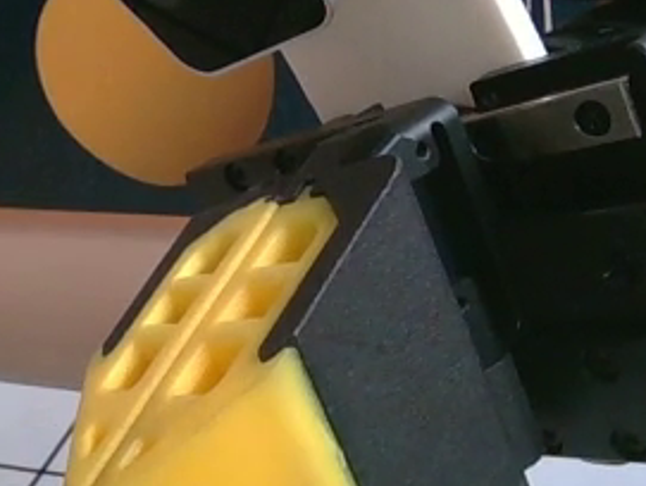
- far object the point at column 201, row 251 vs the point at column 32, row 39: The point at column 32, row 39
- far object the point at column 456, row 191 vs the point at column 125, row 222: The point at column 125, row 222
- far object the point at column 51, row 201 vs the point at column 189, row 332: The point at column 51, row 201
- measured depth of the point at column 13, row 8: 666 millimeters
